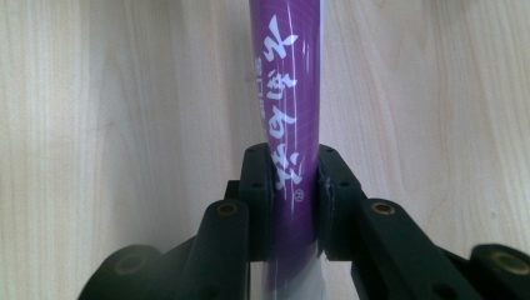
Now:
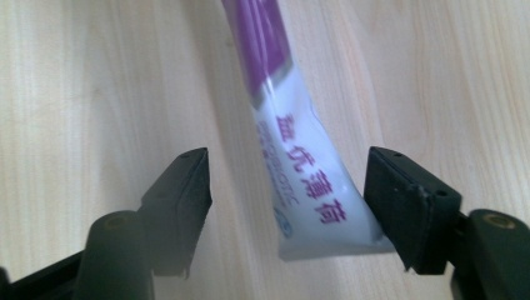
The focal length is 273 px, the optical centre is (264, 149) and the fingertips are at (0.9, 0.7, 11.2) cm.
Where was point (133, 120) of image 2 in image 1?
[147, 155]
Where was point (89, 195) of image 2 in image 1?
[100, 233]
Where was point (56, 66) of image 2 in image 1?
[72, 97]
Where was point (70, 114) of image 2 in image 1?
[84, 147]
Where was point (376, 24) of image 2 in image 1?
[399, 63]
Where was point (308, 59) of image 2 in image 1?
[328, 97]
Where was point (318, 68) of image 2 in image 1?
[338, 106]
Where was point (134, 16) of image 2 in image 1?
[152, 48]
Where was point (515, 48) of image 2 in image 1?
out of view
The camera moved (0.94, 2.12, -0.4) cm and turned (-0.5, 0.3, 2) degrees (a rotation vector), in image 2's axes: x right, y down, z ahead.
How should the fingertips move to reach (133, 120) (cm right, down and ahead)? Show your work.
In image 1: (147, 155)
Lens distortion: small
Without the rotation = (147, 155) rotated by (0.5, -0.3, -2) degrees = (146, 157)
Parallax in y = 157 − 120 = 37 px
Pixels from centre = 157 − 149 = 8 px
Depth = (focal length × move down − pixels from centre × move ahead) ÷ parallax = (273 × 2.12 − 8 × (-0.4)) ÷ 37 = (578.76 − (-3.2)) ÷ 37 = 581.96 ÷ 37 = 15.7 cm
Right of the camera = (x − centre x) × depth ÷ focal length = (133 − 264) × 15.7 ÷ 273 = -7.5 cm
Down from the camera = (y − centre y) × depth ÷ focal length = (120 − 149) × 15.7 ÷ 273 = -1.7 cm
Offset = (right, down, depth) − fingertips = (-7.5, -1.7, 15.7) − (0.9, 0.7, 11.2) = (-8.4, -2.4, 4.5) cm
If I closed now, would that point be between the fingertips? no
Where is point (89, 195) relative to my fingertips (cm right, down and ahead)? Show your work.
In image 1: (100, 233)
Lens distortion: small
Without the rotation = (100, 233) rotated by (0.5, -0.3, -2) degrees = (101, 236)
Parallax in y = 236 − 195 = 41 px
Pixels from centre = 236 − 149 = 87 px
Depth = (focal length × move down − pixels from centre × move ahead) ÷ parallax = (273 × 2.12 − 87 × (-0.4)) ÷ 41 = (578.76 − (-34.8)) ÷ 41 = 613.56 ÷ 41 = 15.0 cm
Right of the camera = (x − centre x) × depth ÷ focal length = (89 − 264) × 15.0 ÷ 273 = -9.6 cm
Down from the camera = (y − centre y) × depth ÷ focal length = (195 − 149) × 15.0 ÷ 273 = 2.5 cm
Offset = (right, down, depth) − fingertips = (-9.6, 2.5, 15.0) − (0.9, 0.7, 11.2) = (-10.5, 1.8, 3.8) cm
If I closed now, would that point be between the fingertips? no
